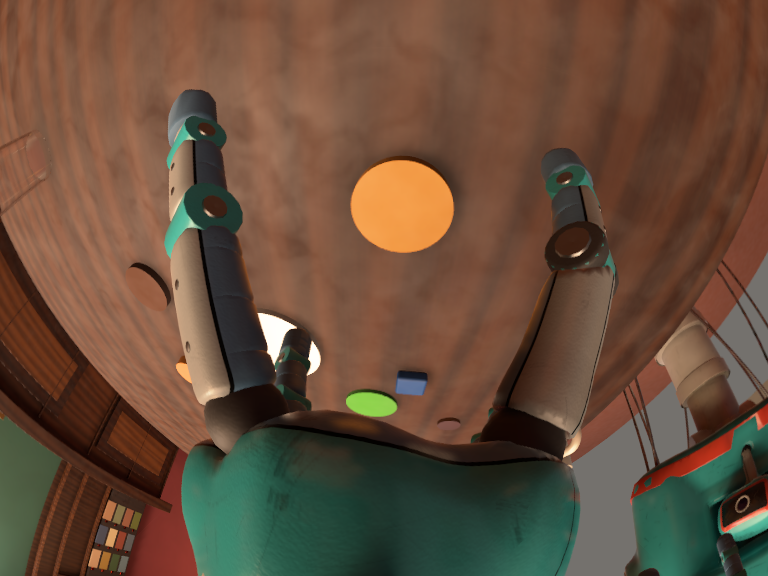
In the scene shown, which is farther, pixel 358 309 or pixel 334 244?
pixel 358 309

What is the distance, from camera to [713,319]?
1.149 metres

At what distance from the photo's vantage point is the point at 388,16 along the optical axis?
0.111 meters

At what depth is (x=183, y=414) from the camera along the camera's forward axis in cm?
50.9

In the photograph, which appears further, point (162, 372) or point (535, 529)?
point (162, 372)

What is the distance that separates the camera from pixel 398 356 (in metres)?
0.280

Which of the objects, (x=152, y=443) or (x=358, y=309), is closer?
(x=358, y=309)

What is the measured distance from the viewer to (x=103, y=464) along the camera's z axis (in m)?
1.069

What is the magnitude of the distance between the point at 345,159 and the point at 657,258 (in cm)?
24.9

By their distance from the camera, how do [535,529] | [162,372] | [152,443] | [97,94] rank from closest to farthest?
[535,529] → [97,94] → [162,372] → [152,443]

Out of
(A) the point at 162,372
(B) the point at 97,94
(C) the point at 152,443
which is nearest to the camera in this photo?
(B) the point at 97,94

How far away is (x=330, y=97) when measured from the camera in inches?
5.62

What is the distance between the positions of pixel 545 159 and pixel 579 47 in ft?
0.334

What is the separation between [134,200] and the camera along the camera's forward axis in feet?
0.630

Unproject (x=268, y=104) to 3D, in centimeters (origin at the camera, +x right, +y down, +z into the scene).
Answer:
(-6.6, -10.6, 14.6)

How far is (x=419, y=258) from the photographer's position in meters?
0.207

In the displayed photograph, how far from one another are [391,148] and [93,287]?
0.415 m

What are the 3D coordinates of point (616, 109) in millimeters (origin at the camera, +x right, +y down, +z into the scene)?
(135, -104, 121)

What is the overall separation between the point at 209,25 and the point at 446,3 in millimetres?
133

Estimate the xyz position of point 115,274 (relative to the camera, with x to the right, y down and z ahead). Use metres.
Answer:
(-0.305, -0.015, 0.255)

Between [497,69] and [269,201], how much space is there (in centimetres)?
16.0

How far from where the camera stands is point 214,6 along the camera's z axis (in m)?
0.103

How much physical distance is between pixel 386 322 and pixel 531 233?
13.3cm
